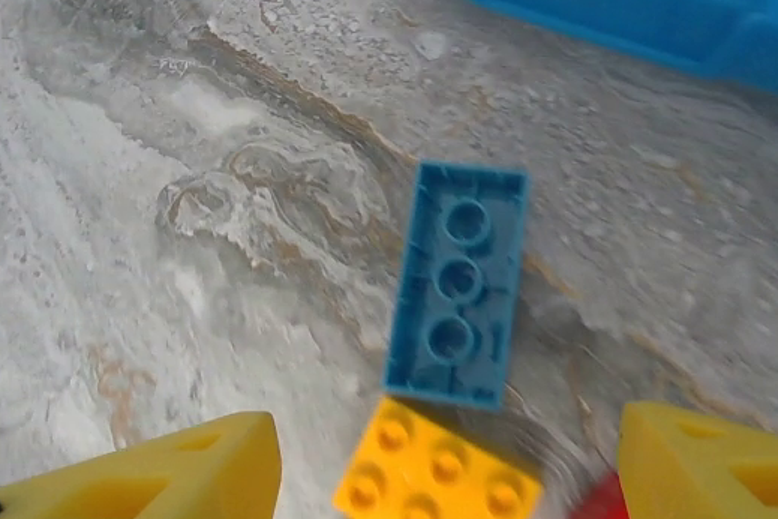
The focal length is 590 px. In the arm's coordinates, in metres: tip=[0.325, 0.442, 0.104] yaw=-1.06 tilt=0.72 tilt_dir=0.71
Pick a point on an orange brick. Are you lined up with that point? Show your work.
Orange brick: at (436, 494)
Going straight down, the gripper lands at: (487, 409)
Gap right in the image ≈ -0.014 m
Gap up in the image ≈ -0.022 m
Image right, in the arm's axes = (cos(yaw), sin(yaw)) = (cos(-1.06), sin(-1.06)) = (0.489, -0.872)
Image up, in the arm's axes = (-sin(yaw), cos(yaw)) = (0.872, 0.489)
Move = gap right · image right + gap up · image up = -0.014 · (0.489, -0.872) + (-0.022) · (0.872, 0.489) = (-0.026, 0.001) m
Goal = tip + move = (0.325, 0.442) + (-0.026, 0.001) = (0.299, 0.443) m
Length of the move = √((-0.026)² + 0.001²) = 0.026 m
Lined up (within 0.02 m)? 0.026 ≥ 0.02, so no
